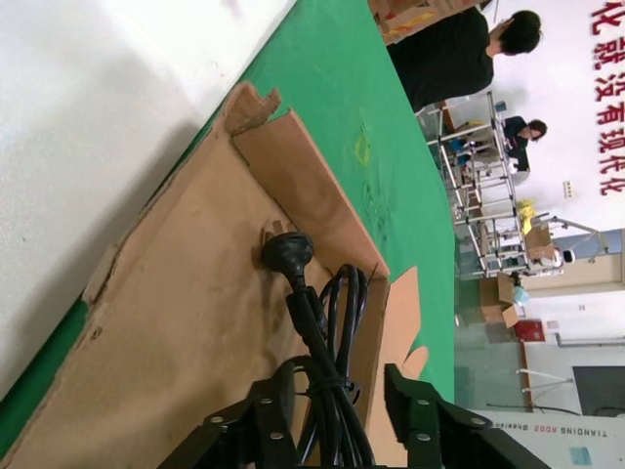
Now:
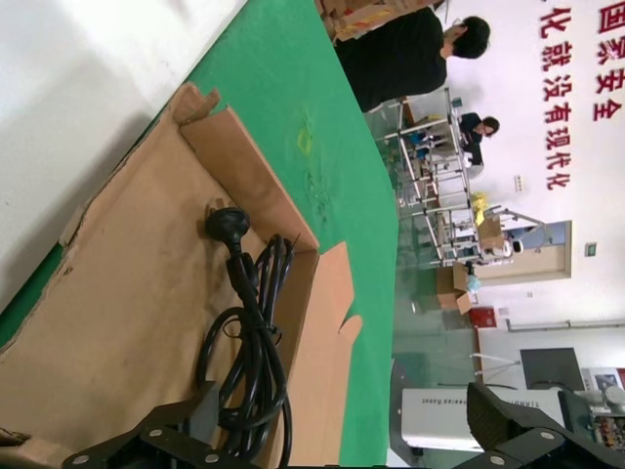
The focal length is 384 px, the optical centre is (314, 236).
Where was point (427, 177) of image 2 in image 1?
[469, 184]
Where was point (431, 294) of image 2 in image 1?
[474, 306]
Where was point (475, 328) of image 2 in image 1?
[521, 342]
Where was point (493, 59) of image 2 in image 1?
[539, 60]
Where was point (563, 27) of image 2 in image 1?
[618, 22]
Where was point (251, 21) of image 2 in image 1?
[305, 17]
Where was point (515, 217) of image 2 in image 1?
[564, 225]
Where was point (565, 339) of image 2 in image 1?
[622, 356]
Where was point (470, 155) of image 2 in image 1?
[515, 161]
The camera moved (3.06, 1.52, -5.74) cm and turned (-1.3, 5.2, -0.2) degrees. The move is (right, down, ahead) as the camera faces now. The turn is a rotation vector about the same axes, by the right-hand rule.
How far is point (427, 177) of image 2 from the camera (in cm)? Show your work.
In image 1: (469, 184)
Lens distortion: small
Without the rotation = (469, 184) rotated by (1.3, -5.2, 0.2) degrees = (430, 177)
Shift in x = 430 - 427 = 3 px, too small to triangulate
Depth by eye ~ 481.3 cm
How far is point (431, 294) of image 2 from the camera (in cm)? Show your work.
In image 1: (474, 306)
Lens distortion: small
Without the rotation = (474, 306) rotated by (1.3, -5.2, 0.2) degrees = (434, 295)
Shift in x = 434 - 431 = 3 px, too small to triangulate
Depth by eye ~ 484.1 cm
